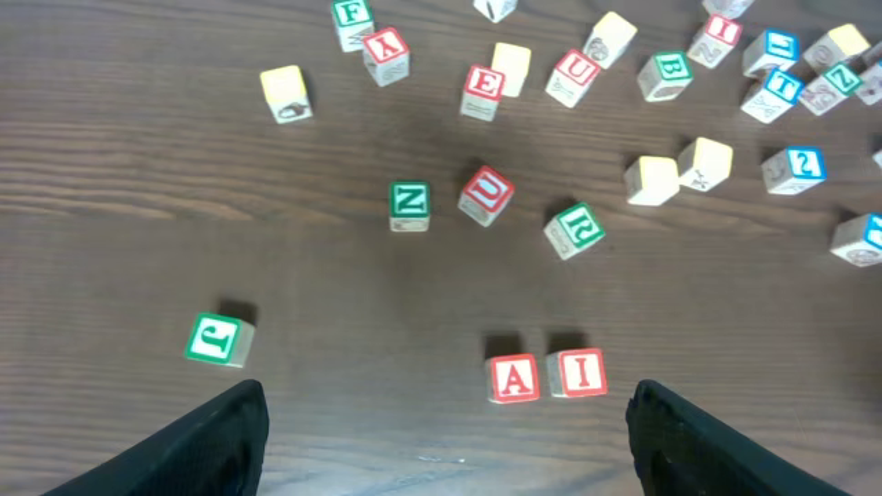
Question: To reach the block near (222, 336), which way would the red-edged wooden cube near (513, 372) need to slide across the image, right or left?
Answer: left

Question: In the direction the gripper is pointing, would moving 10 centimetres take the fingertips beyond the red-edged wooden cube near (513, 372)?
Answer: No

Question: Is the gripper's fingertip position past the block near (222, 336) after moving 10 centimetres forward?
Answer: No

